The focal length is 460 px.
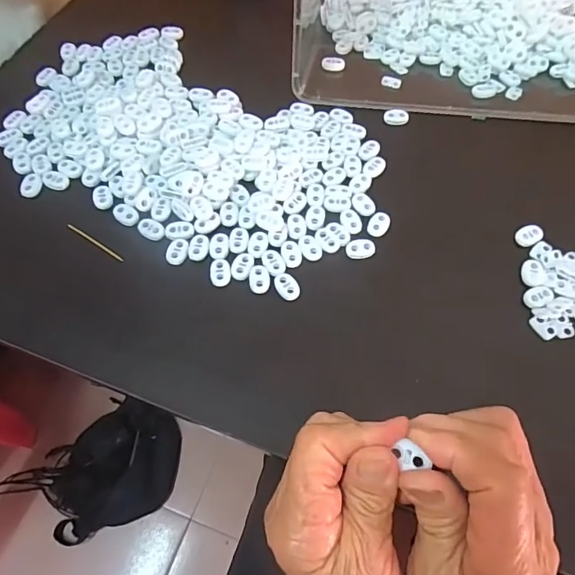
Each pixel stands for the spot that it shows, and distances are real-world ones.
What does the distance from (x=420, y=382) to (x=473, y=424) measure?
0.118 meters

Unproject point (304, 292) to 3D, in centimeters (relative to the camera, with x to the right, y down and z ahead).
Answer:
(1.3, 0.3, 34.4)

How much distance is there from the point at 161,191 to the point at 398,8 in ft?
1.052

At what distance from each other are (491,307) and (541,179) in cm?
14.1

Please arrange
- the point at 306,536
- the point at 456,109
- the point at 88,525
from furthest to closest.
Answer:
the point at 88,525 → the point at 456,109 → the point at 306,536

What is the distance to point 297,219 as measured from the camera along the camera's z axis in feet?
1.219

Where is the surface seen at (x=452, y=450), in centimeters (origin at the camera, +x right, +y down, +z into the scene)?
(7.0, 6.9, 19.4)

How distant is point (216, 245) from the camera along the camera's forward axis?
14.14 inches

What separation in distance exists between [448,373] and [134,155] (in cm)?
30.9

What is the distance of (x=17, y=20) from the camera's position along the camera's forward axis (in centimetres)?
75.9

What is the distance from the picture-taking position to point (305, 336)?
0.335m

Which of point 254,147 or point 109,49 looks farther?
point 109,49

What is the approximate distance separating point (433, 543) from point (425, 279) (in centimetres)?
19.8

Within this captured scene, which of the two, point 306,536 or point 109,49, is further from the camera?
point 109,49

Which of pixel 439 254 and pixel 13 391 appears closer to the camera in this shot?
pixel 439 254

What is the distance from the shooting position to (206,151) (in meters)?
0.391

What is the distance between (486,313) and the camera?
0.339 m

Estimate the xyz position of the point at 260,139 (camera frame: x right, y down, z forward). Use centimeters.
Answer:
(-2.4, -12.8, 39.7)

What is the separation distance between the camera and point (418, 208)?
0.380m

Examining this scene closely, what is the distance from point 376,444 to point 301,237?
19.7cm

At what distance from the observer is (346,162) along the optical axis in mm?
400

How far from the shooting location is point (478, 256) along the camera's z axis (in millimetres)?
362

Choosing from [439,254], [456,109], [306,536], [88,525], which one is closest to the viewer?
[306,536]
